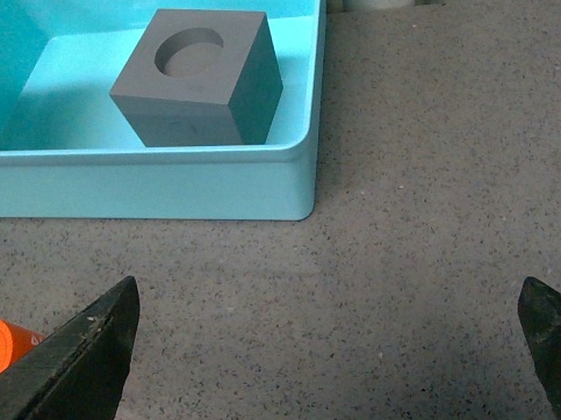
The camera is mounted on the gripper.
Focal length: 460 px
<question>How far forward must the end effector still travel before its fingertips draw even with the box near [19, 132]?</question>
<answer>Around 316 millimetres</answer>
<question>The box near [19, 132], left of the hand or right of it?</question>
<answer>Left</answer>
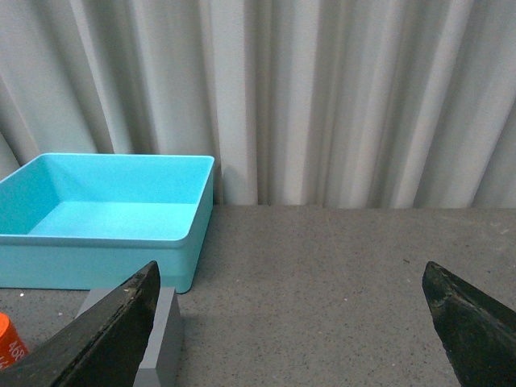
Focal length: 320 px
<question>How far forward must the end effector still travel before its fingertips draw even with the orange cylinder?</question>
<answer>Around 114 millimetres</answer>
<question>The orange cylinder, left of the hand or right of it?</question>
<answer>Left</answer>
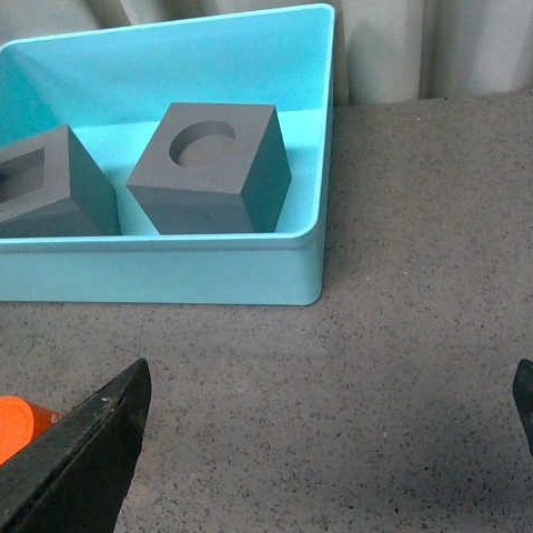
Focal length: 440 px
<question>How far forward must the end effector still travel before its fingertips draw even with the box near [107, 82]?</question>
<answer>Around 400 millimetres</answer>
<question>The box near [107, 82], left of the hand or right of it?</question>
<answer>Left</answer>
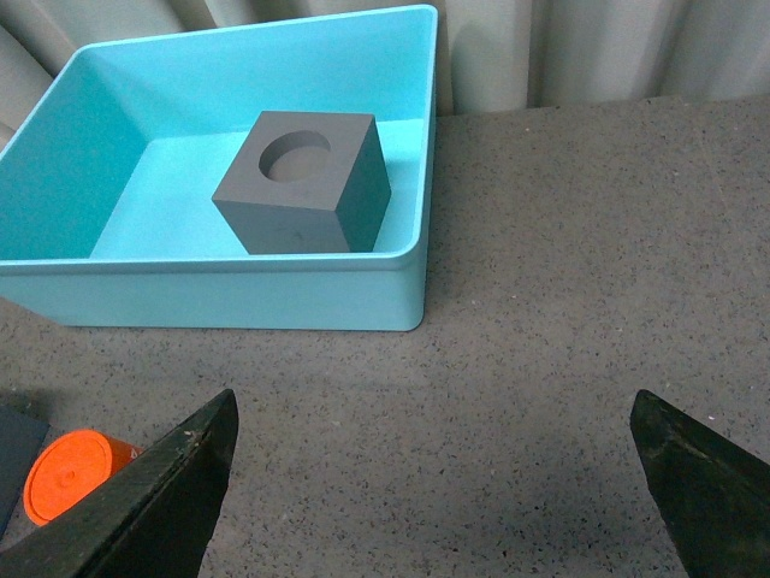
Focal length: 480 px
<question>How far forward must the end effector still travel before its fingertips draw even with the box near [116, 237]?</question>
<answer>Around 319 millimetres</answer>
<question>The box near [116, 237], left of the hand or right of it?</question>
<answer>Left</answer>
